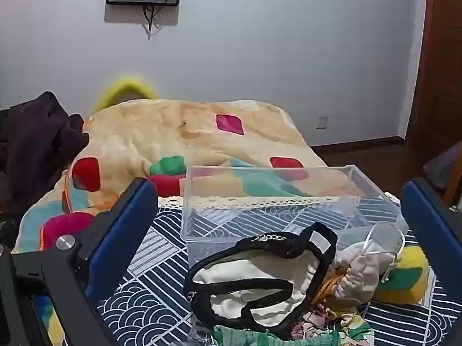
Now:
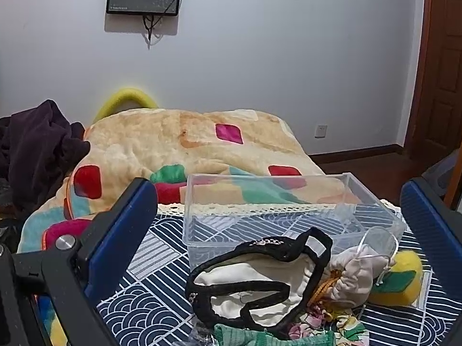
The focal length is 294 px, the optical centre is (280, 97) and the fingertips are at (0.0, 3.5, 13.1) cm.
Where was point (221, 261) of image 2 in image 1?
[221, 258]
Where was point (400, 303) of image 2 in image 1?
[406, 301]
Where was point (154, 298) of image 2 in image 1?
[151, 296]
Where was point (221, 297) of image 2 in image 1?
[221, 296]
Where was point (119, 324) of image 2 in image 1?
[116, 323]
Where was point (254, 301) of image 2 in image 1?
[256, 299]
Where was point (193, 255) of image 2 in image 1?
[192, 250]
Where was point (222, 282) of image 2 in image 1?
[223, 280]
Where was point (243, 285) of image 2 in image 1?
[244, 283]
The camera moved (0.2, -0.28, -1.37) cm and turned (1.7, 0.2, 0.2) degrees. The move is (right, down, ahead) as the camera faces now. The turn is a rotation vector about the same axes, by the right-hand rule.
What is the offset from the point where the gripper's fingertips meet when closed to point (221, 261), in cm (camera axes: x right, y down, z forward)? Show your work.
Match in image 1: (221, 258)
Lens distortion: too large to triangulate
Depth by eye: about 24.0 cm
Right of the camera: about -5.5 cm
Down from the camera: about 15.4 cm
Offset = (right, down, depth) - fingertips = (-5.5, 15.4, 24.0) - (0.0, 3.5, 13.1) = (-5.5, 11.9, 10.9) cm
Between the fingers? no
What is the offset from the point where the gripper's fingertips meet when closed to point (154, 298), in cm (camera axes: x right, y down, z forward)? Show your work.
Match in image 1: (151, 296)
Lens distortion: too large to triangulate
Depth by eye: about 23.3 cm
Right of the camera: about -13.2 cm
Down from the camera: about 21.1 cm
Offset = (right, down, depth) - fingertips = (-13.2, 21.1, 23.3) - (0.0, 3.5, 13.1) = (-13.2, 17.6, 10.2) cm
Between the fingers? no
